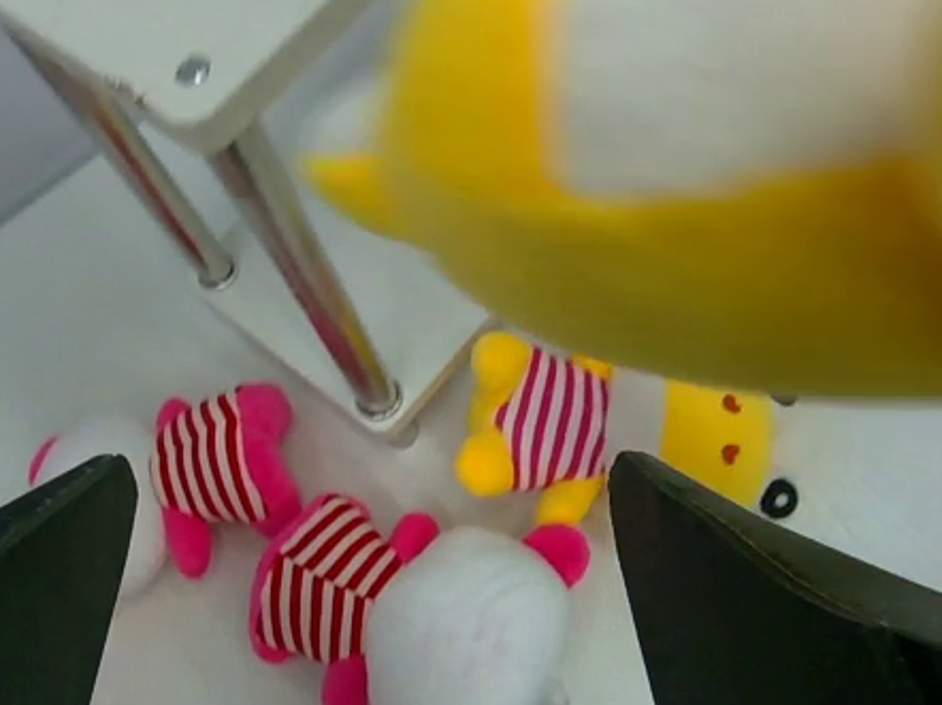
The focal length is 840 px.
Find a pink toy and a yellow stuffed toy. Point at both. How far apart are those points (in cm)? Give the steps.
Pink toy: pixel (433, 629), depth ≈ 43.9 cm
Yellow stuffed toy: pixel (680, 118), depth ≈ 7.7 cm
Offset in the image plane ≈ 16.1 cm
Depth offset = 43.9 - 7.7 = 36.2 cm
Total distance = sqrt(offset in the image plane^2 + depth offset^2) = sqrt(16.1^2 + 36.2^2) = 39.6 cm
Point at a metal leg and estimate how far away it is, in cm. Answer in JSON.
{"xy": [250, 167], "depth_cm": 30.5}
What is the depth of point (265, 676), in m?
0.53
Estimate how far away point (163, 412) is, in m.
0.58
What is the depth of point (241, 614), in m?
0.55
